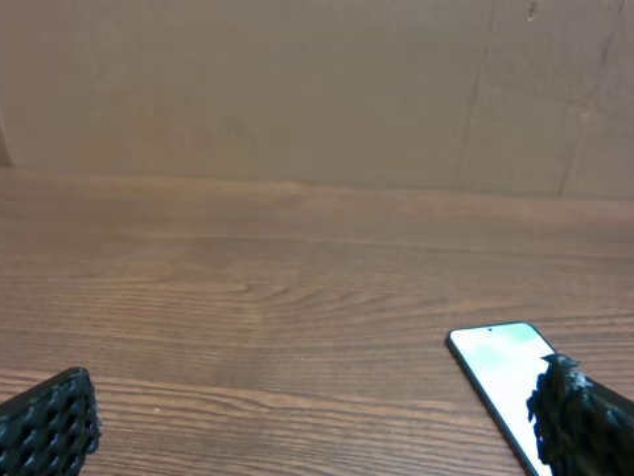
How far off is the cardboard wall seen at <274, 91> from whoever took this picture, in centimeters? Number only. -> 56.6
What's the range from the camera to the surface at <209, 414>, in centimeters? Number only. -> 28.2
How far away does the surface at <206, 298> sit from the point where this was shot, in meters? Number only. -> 0.388
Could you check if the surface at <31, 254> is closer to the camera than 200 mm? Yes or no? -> No
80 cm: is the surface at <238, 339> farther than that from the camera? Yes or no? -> No
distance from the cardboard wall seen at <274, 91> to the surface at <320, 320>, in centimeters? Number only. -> 33.6
